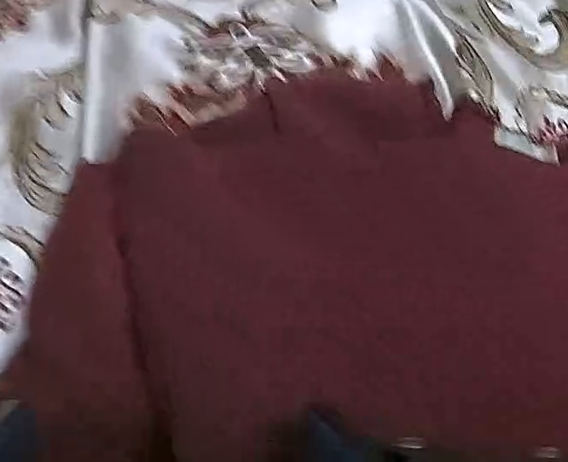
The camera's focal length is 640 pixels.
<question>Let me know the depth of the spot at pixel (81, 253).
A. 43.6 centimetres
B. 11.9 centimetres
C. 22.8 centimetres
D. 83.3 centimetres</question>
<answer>C. 22.8 centimetres</answer>
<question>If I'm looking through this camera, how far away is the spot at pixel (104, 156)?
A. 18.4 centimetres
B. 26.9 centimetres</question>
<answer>B. 26.9 centimetres</answer>
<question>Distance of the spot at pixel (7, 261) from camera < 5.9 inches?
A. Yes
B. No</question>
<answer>B. No</answer>
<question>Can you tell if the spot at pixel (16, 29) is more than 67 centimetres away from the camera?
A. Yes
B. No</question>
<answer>B. No</answer>
